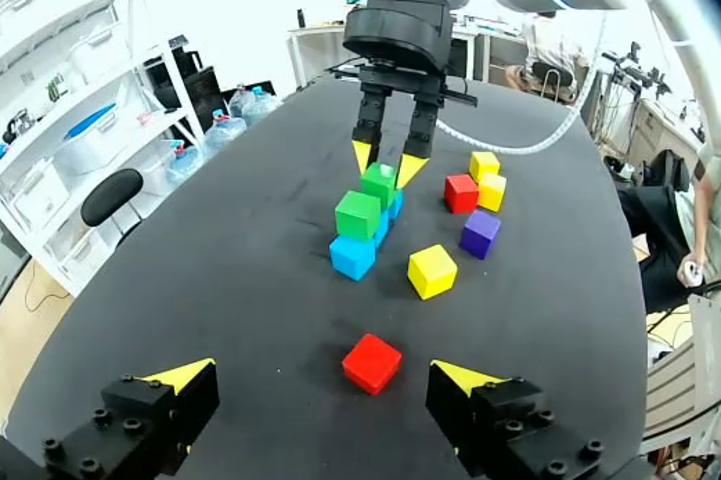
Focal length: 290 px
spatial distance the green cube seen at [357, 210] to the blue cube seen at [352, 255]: 0.037m.
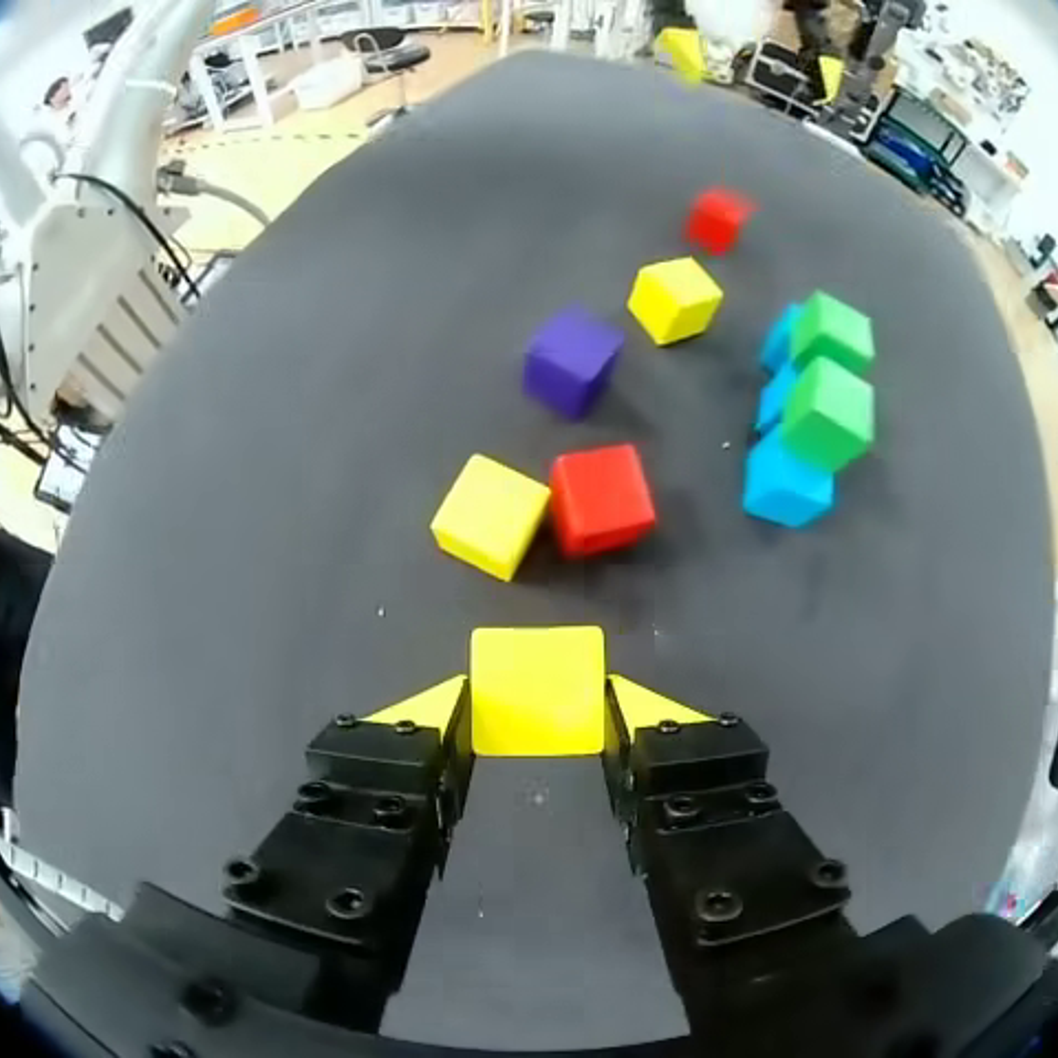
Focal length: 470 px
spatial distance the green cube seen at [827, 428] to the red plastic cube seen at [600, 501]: 0.091m.
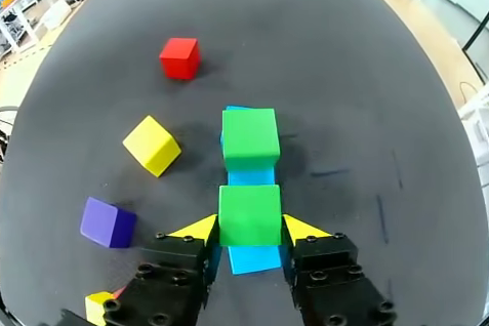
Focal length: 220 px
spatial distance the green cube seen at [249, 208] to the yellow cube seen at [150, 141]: 0.091m.
